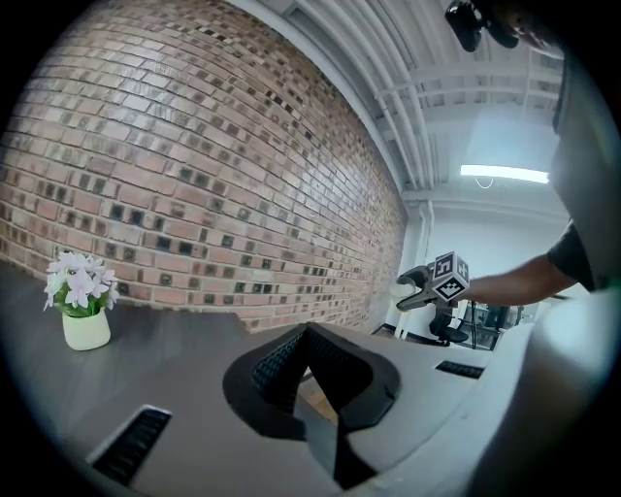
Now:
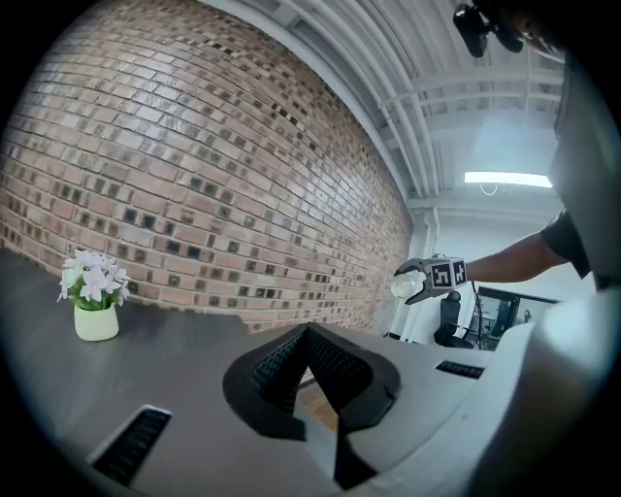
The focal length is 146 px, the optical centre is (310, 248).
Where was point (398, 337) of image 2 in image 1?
[394, 328]
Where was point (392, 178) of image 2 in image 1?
[388, 169]
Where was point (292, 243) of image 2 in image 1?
[288, 235]
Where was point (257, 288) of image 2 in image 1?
[254, 284]
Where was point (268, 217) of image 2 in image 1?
[263, 209]
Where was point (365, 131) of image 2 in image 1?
[361, 121]
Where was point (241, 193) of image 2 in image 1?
[234, 184]
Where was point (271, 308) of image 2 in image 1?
[268, 303]
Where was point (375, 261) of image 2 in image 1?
[372, 253]
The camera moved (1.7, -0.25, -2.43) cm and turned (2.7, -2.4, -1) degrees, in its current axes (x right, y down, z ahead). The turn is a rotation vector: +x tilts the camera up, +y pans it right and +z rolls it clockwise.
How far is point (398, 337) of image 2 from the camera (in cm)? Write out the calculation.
Match in image 1: (394, 328)
Lens distortion: too large to triangulate
Depth ≈ 229.6 cm
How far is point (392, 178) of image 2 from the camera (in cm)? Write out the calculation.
Match in image 1: (388, 169)
Lens distortion: too large to triangulate
Depth ≈ 163.0 cm
